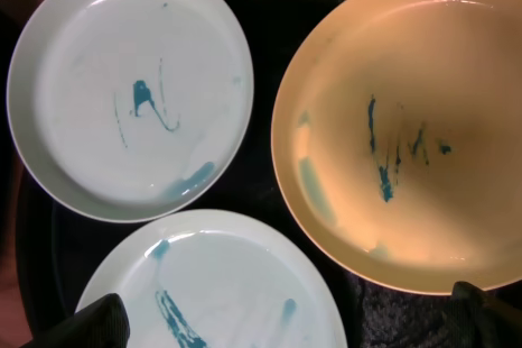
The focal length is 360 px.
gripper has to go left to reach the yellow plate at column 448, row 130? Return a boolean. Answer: false
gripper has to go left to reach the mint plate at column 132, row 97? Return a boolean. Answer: true
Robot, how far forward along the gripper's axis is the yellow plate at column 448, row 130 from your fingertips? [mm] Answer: 137 mm
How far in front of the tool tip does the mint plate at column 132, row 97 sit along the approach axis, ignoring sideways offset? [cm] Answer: 20.6 cm
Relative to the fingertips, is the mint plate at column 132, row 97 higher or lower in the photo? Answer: higher
